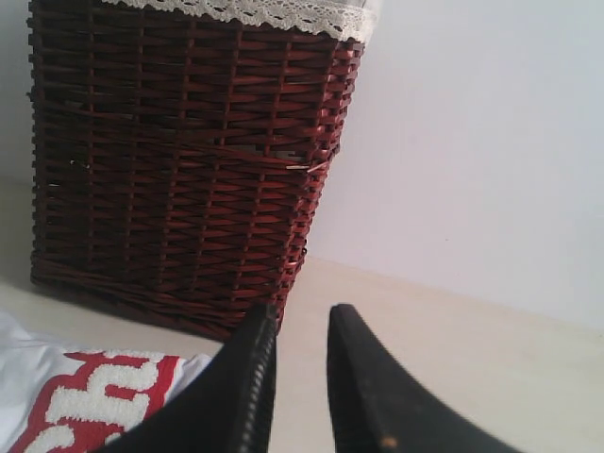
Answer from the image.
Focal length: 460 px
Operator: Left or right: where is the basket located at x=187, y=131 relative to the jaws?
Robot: left
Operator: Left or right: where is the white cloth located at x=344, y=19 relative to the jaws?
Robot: right
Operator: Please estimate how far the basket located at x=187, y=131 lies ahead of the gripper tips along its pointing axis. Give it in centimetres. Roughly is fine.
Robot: 31 centimetres
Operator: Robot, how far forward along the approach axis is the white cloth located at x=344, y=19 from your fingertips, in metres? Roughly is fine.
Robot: 0.28 metres
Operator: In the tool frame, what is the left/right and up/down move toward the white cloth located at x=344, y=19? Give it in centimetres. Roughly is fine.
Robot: 4 centimetres to the right / 8 centimetres up
